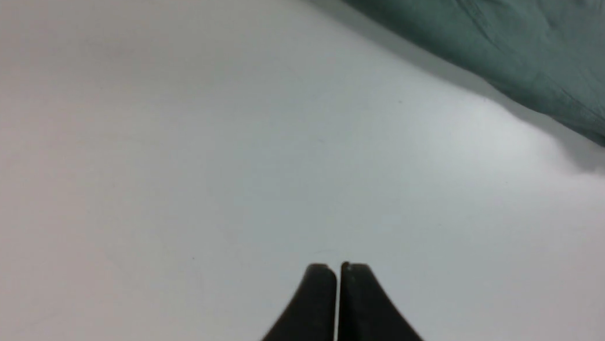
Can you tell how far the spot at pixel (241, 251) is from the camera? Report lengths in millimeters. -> About 203 millimeters.
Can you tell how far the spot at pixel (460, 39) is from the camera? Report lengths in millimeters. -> About 246 millimeters.
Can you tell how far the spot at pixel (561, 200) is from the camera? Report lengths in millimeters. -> About 288 millimeters.
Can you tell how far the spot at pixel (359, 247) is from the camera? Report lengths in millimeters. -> About 227 millimeters.
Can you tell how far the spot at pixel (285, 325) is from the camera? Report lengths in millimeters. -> About 87 millimeters.
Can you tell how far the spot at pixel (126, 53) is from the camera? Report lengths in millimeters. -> About 188 millimeters.
